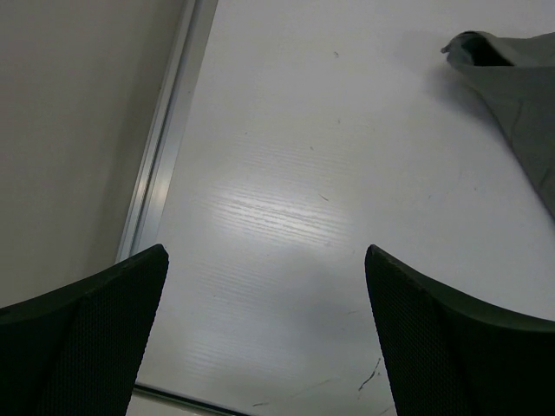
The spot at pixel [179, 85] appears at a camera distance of 41.2 cm.
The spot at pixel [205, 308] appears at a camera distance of 37.7 cm.
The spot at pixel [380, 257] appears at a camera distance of 12.6 cm.
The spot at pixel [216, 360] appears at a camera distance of 37.0 cm.
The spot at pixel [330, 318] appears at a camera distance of 36.8 cm.
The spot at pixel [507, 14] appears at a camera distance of 39.4 cm.
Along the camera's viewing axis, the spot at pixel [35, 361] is 6.8 cm out.
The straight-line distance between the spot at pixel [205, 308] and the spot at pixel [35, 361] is 31.9 cm.
